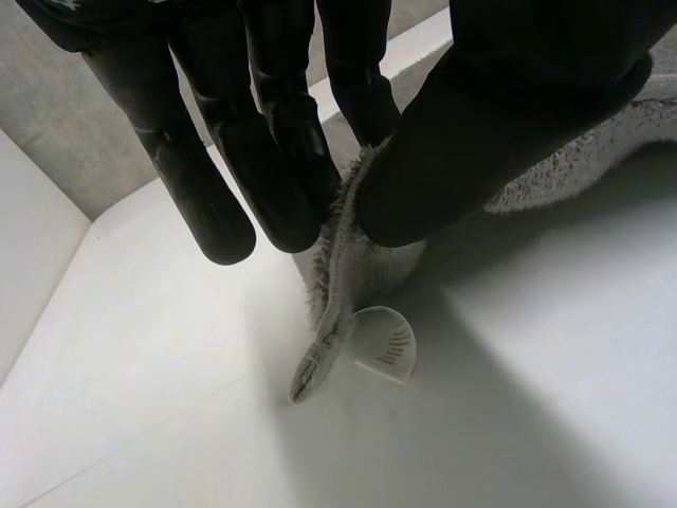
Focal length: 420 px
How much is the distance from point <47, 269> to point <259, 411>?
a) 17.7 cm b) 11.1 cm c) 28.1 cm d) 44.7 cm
d
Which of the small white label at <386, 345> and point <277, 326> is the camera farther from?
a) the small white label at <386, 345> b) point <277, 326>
b
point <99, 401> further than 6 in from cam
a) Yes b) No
a
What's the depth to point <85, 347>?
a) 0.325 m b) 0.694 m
a
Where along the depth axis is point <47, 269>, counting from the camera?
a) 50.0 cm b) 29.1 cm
a
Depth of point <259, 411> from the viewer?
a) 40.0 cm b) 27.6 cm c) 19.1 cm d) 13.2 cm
c
